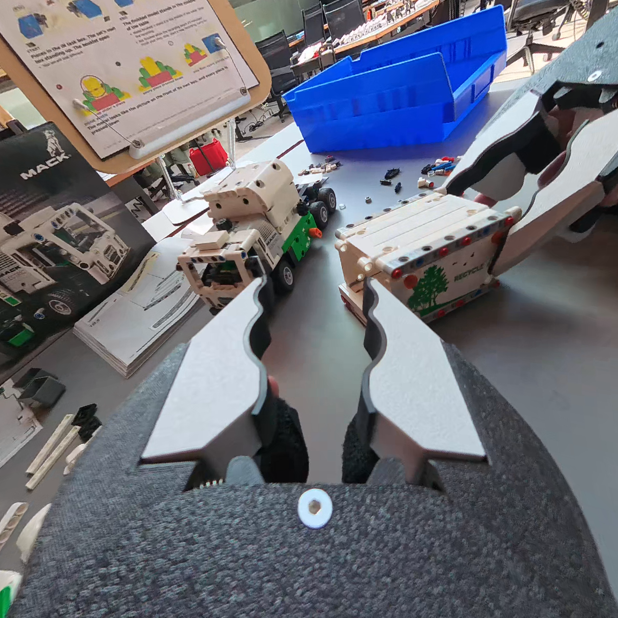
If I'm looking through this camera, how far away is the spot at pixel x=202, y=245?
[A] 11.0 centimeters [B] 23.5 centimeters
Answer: B
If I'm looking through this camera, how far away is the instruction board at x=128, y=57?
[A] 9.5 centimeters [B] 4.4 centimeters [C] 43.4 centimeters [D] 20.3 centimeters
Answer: C
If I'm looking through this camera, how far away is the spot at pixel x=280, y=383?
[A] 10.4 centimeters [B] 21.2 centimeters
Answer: B
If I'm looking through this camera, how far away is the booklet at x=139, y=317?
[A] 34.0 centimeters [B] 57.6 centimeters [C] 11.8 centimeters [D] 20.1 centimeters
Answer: A
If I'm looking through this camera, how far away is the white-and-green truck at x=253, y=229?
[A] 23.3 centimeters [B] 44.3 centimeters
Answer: A
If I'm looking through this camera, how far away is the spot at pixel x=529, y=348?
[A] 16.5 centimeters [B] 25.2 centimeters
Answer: A
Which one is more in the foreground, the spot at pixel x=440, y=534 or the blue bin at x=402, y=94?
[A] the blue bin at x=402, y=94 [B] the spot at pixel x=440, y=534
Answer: B
